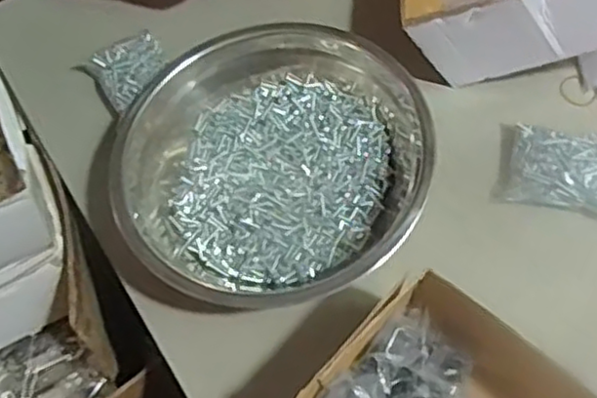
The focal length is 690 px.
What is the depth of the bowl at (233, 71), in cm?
58.0
